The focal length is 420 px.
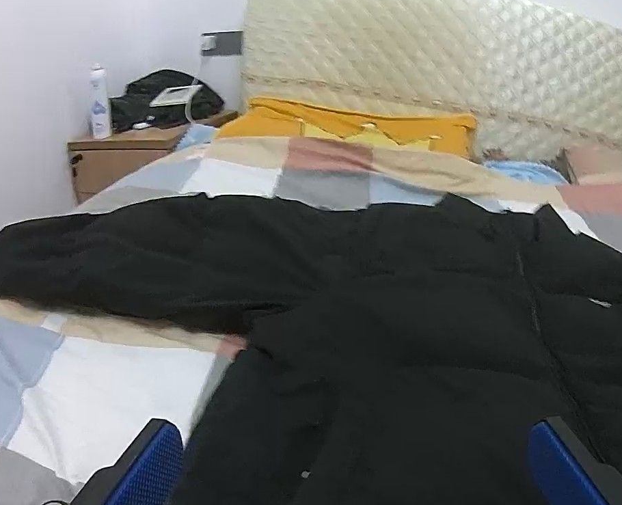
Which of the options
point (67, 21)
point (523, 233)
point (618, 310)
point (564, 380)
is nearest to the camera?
point (564, 380)

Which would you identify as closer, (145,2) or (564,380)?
(564,380)

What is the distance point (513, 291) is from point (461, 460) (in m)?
0.267

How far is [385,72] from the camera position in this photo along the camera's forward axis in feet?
3.594

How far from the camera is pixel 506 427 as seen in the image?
9.88 inches

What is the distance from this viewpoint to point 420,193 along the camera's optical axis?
30.99 inches

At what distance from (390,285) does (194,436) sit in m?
0.253

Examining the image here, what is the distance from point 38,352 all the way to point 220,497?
0.962 feet

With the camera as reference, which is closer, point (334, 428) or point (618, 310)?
point (334, 428)

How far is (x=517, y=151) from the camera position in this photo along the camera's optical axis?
107.2 cm

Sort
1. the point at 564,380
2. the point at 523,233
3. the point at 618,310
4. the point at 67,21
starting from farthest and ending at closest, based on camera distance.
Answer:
the point at 67,21, the point at 523,233, the point at 618,310, the point at 564,380

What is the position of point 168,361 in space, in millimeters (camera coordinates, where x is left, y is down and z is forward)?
(134, 98, 366)

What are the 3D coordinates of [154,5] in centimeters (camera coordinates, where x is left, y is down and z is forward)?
(59.7, -92.1, 128.1)

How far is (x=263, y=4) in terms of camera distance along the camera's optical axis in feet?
3.643

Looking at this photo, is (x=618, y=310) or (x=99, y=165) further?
(x=99, y=165)

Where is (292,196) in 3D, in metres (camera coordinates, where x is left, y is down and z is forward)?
(0.033, -0.099, 0.740)

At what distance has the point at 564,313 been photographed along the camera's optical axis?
0.402 metres

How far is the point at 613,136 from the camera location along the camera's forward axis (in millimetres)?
952

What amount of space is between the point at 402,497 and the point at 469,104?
1097mm

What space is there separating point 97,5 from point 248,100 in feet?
2.100

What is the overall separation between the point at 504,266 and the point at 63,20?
1309mm

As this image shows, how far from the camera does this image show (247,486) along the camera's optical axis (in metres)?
0.207

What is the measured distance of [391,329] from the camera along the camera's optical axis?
0.363 meters
